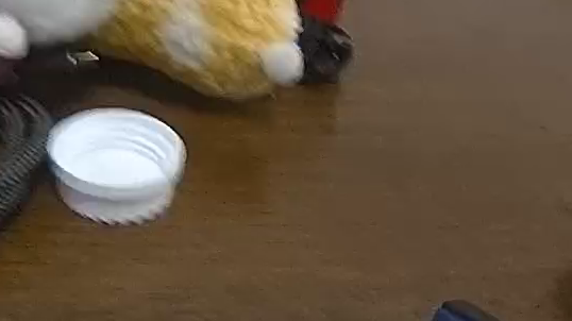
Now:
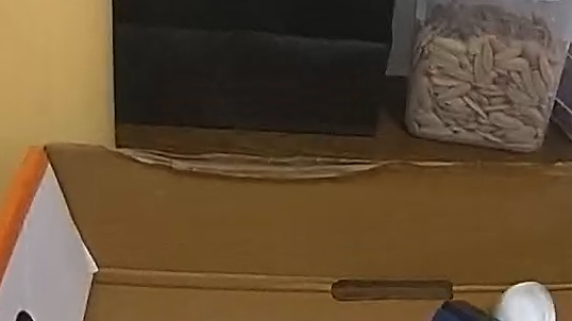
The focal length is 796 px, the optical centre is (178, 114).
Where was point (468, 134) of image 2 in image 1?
out of view
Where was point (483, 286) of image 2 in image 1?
out of view
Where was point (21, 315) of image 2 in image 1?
out of view
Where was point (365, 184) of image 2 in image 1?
out of view
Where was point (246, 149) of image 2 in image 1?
out of view
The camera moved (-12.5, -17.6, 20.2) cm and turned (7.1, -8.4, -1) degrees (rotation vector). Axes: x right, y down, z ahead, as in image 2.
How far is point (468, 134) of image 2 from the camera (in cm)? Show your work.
Match in image 1: out of view, so can't triangulate
Estimated depth ≈ 49.6 cm
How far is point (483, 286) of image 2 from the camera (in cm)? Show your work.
Match in image 1: out of view, so can't triangulate
Estimated depth ≈ 35.6 cm
